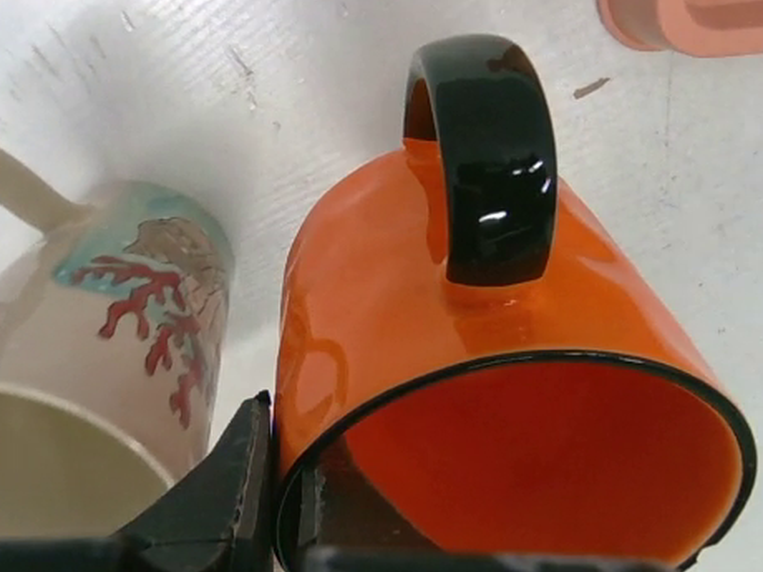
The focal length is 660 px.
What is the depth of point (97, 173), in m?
0.262
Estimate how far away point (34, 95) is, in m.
0.244
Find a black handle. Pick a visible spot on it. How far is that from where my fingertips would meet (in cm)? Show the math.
Where the fingertips would meet: pixel (294, 419), depth ≈ 14.9 cm
Black handle: pixel (485, 153), depth ≈ 8.9 cm
Ahead = object depth - fingertip depth = 8.9 - 14.9 = -6.0 cm
Right of the fingertips ≈ 2.8 cm
Down from the fingertips ≈ -4.3 cm
Total distance = √(ahead² + right² + down²) = √((-6.0)² + 2.8² + (-4.3)²) = 7.9 cm
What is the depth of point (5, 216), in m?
0.275
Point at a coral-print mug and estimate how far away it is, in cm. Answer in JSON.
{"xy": [40, 387], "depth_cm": 15.0}
